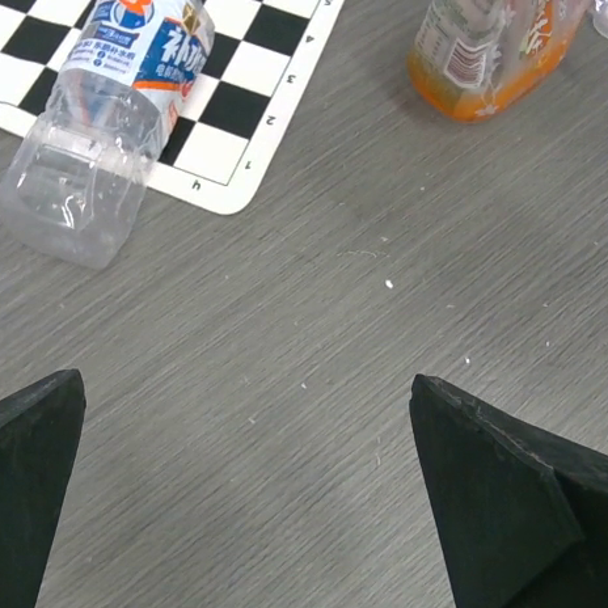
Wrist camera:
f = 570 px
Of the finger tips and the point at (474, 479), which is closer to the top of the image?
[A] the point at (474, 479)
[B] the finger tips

[B] the finger tips

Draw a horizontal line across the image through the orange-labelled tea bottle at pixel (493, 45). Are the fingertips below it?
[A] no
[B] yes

[B] yes

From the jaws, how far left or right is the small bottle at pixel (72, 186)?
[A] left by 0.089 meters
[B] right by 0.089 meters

[A] left by 0.089 meters

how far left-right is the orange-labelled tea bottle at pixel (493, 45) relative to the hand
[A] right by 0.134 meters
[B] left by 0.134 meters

[A] right by 0.134 meters

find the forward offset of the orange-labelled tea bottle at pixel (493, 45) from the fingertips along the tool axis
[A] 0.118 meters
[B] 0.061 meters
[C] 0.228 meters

[C] 0.228 meters

